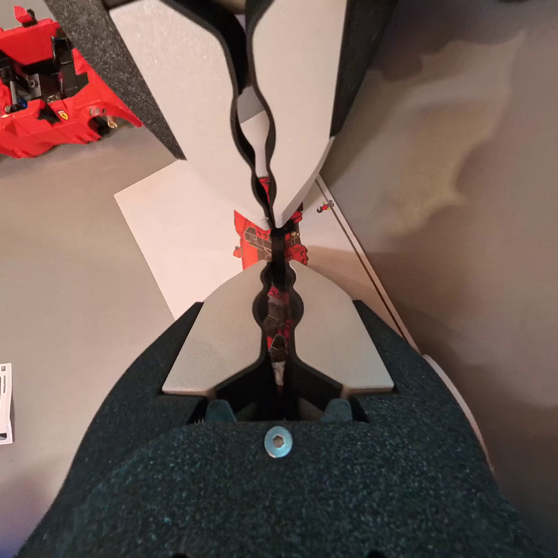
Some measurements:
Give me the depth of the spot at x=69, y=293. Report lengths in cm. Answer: 16
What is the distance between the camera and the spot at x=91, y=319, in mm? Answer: 157
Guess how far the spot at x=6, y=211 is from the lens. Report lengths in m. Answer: 0.17
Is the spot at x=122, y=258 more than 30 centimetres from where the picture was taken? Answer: no
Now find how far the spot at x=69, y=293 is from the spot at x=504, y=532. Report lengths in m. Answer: 0.22
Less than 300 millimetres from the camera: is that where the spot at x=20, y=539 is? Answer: yes
